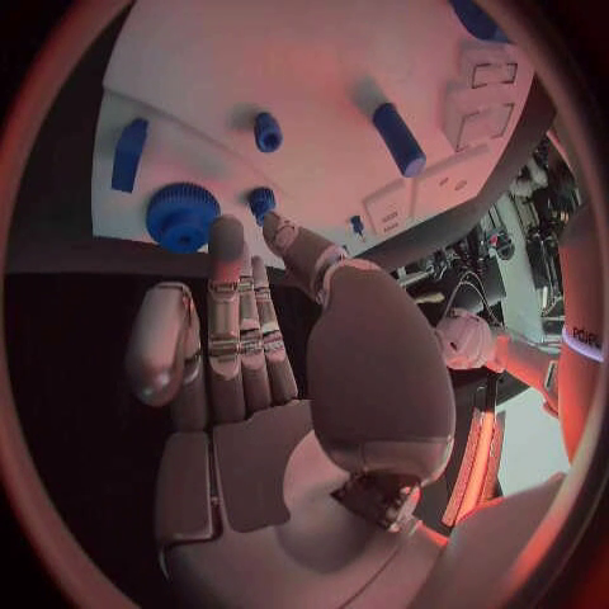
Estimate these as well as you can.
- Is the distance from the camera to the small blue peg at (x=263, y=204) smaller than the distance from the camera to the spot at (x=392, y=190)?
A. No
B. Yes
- B
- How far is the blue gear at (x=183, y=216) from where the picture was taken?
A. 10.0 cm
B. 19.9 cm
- A
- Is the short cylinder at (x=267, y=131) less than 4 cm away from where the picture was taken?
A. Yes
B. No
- B
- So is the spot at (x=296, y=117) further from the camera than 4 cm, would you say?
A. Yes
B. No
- A
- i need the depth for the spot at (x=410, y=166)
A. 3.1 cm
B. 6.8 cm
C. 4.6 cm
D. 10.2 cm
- B
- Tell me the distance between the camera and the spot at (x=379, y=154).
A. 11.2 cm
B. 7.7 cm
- A
